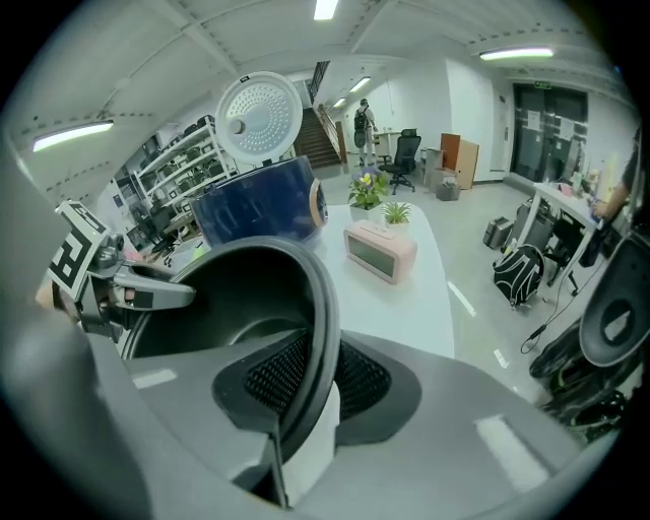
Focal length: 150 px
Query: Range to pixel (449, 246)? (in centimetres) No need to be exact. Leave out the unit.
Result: 127
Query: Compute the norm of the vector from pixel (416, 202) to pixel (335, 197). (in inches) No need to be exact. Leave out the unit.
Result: 56
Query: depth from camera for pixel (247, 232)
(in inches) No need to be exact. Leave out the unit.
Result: 9
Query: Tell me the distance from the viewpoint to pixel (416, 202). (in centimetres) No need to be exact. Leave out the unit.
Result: 205
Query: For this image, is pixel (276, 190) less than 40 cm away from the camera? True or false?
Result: true
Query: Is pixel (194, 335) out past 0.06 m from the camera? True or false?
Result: true
